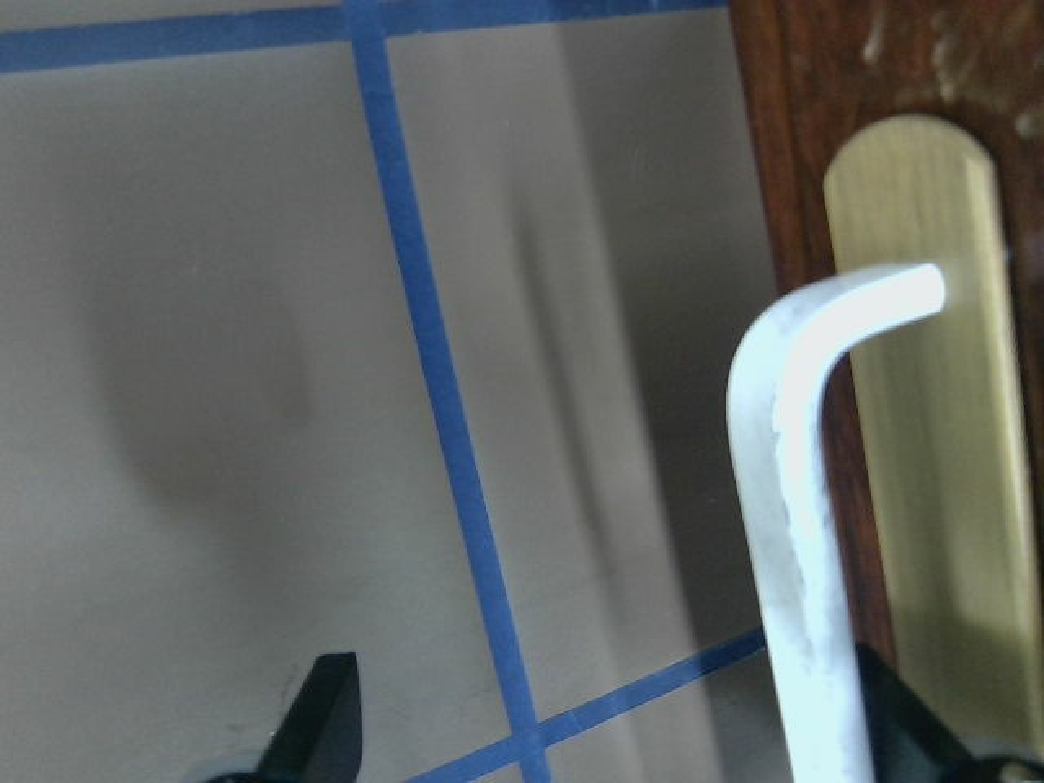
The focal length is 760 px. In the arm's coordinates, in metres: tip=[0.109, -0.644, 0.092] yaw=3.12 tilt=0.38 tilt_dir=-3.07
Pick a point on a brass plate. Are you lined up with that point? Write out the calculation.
Brass plate: pixel (955, 442)
Spot straight below the gripper: (458, 549)
Offset right in the image ≈ 0.054 m
Offset up in the image ≈ 0.049 m
Image right, in the arm's axes = (cos(yaw), sin(yaw)) = (cos(3.12), sin(3.12)) = (-1.000, 0.022)
Image up, in the arm's axes = (-sin(yaw), cos(yaw)) = (-0.022, -1.000)
Move = offset right × image right + offset up × image up = 0.054 × (-1.000, 0.022) + 0.049 × (-0.022, -1.000) = (-0.055, -0.048) m
Target = tip + move = (0.109, -0.644) + (-0.055, -0.048) = (0.054, -0.692) m
Length of the move = √((-0.055)² + (-0.048)²) = 0.073 m
Lined up (within 0.02 m)? 0.073 ≥ 0.02, so no
